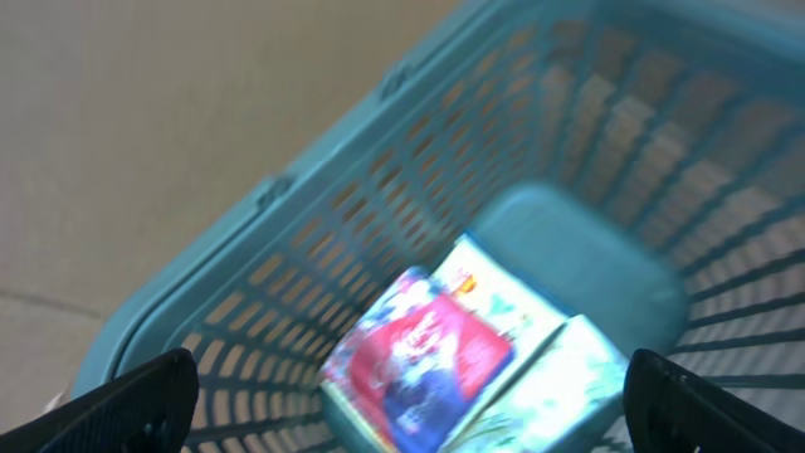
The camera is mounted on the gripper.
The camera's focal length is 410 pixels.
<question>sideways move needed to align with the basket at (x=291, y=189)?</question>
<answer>Left 2.7 inches</answer>
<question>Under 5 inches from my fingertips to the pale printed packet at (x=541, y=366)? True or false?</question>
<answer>False</answer>
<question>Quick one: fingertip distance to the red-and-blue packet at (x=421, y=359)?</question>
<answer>About 10.2 inches</answer>
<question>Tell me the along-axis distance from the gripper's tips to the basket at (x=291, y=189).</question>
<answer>About 6.5 inches</answer>
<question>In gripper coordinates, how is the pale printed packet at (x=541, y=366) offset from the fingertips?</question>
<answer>Right 5.2 inches / down 8.6 inches / forward 8.7 inches</answer>
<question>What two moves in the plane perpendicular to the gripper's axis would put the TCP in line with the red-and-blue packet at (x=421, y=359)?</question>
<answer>Right 0.6 inches / down 7.0 inches</answer>
